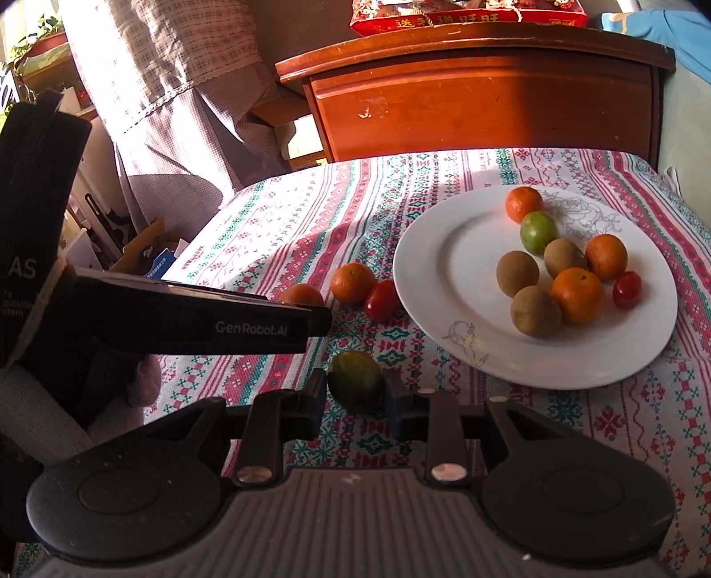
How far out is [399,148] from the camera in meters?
0.383

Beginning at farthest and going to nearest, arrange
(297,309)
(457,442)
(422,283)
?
(422,283) > (297,309) > (457,442)

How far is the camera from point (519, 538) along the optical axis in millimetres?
37

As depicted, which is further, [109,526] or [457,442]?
[457,442]

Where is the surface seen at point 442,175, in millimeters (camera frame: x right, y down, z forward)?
(98, -131, 328)

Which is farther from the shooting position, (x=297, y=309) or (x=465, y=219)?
(x=465, y=219)

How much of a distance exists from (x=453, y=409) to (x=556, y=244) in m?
0.152

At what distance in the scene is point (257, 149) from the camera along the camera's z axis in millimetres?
549

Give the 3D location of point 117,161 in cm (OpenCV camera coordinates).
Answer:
(-49.8, -29.3, 53.3)

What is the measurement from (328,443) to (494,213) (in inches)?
8.57

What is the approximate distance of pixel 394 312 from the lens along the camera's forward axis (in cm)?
20.7

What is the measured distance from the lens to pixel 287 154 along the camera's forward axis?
1.859 ft

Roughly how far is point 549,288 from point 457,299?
0.062 m

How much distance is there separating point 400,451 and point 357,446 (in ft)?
0.070

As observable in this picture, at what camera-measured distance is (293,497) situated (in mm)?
50

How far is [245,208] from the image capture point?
0.407 metres

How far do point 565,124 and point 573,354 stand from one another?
30.4 centimetres

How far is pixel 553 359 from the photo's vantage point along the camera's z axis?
14.3 centimetres

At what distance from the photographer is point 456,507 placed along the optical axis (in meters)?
0.046

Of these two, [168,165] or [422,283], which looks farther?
[168,165]

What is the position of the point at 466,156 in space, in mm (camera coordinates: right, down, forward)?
(133, -163, 339)

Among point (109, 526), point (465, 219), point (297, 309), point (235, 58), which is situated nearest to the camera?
point (109, 526)

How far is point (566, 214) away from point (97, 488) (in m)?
0.313
